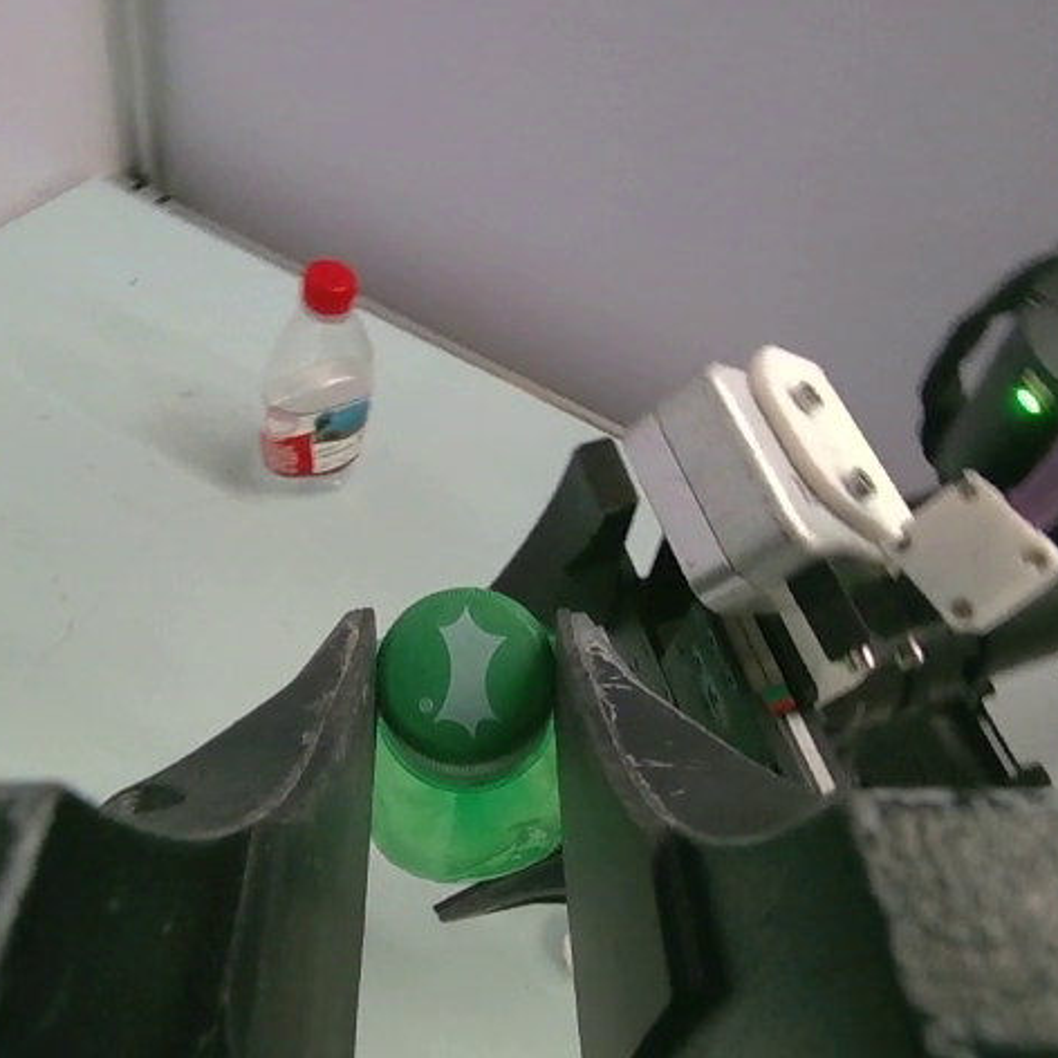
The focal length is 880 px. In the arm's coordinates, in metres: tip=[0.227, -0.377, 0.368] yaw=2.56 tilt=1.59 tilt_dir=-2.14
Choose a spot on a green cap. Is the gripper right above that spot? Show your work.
Green cap: pixel (467, 673)
Spot straight below the gripper: (323, 1042)
Gap right in the picture ≈ -0.006 m, after correcting for the viewing angle (in raw pixels, the point is right of the landing spot)
Gap up in the picture ≈ -0.023 m, after correcting for the viewing angle (in raw pixels, the point is above the landing spot)
Picture right, in the arm's axes = (cos(yaw), sin(yaw)) = (cos(2.56), sin(2.56)) = (-0.836, 0.549)
Picture up, in the arm's axes = (-sin(yaw), cos(yaw)) = (-0.549, -0.836)
Move = gap right × picture right + gap up × picture up = -0.006 × (-0.836, 0.549) + (-0.023) × (-0.549, -0.836) = (0.018, 0.016) m
Target = tip + move = (0.227, -0.377) + (0.018, 0.016) = (0.245, -0.361) m
Length of the move = √(0.018² + 0.016²) = 0.024 m
Lined up (within 0.02 m)? 0.024 ≥ 0.02, so no
